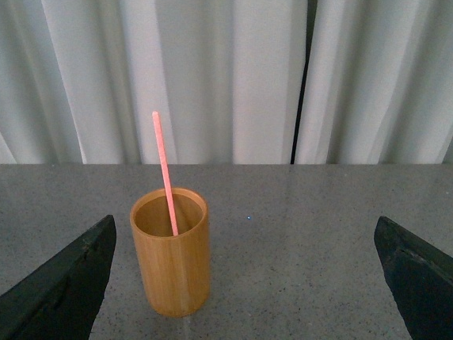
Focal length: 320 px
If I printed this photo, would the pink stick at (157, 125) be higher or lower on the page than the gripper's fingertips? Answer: Higher
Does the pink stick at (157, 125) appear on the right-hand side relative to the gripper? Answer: No
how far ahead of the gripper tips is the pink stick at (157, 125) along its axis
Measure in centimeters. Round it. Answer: 24 centimeters
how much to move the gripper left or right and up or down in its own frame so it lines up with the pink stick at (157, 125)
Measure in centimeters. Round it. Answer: Left by 7 centimeters, down by 8 centimeters
